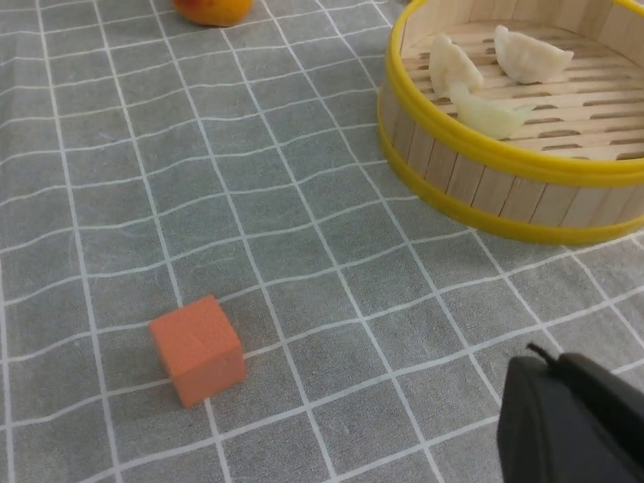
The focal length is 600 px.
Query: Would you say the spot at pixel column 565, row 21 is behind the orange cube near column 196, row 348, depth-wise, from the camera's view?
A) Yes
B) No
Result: A
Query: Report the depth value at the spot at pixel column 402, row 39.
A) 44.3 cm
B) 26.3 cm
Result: A
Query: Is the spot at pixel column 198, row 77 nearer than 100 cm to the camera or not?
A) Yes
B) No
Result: A
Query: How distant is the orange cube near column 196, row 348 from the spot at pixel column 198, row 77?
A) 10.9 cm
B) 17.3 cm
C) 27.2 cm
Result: C
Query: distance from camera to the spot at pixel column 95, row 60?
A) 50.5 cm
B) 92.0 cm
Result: A
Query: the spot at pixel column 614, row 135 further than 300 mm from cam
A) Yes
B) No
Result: A
